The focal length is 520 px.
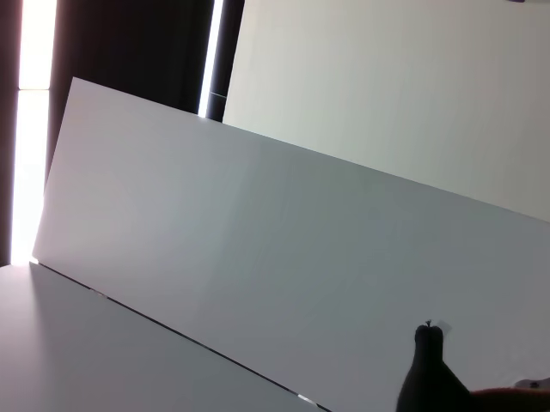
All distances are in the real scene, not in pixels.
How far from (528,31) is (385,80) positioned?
2.011 ft

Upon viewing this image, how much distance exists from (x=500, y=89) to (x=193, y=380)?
1.95 m

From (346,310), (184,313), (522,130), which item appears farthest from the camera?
(522,130)

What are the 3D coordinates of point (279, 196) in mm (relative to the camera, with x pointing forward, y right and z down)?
(863, 18, -19)

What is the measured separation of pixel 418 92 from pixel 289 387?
186.3 cm

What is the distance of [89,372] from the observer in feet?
2.60

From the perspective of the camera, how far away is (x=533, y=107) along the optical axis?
2.19 metres

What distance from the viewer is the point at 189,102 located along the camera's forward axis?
11.783 ft

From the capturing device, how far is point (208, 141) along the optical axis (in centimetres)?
91.6

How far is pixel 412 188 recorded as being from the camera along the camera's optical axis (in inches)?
30.68

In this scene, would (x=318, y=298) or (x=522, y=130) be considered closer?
(x=318, y=298)

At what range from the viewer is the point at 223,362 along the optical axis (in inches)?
35.08

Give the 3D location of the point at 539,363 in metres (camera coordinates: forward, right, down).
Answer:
(0.716, 0.366, 0.211)

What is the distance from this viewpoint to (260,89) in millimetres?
2804

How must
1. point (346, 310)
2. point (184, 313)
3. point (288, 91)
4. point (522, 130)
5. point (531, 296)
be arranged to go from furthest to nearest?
point (288, 91)
point (522, 130)
point (184, 313)
point (346, 310)
point (531, 296)

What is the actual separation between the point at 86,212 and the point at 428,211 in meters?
0.64

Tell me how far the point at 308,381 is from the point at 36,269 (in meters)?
0.59

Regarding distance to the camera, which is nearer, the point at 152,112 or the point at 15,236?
the point at 152,112

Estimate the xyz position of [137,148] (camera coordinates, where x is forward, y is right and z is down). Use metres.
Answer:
(0.975, -0.243, -0.112)

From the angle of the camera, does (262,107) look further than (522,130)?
Yes

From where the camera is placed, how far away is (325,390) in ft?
2.74

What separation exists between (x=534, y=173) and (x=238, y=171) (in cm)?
176.3

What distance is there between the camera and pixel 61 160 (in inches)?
41.34
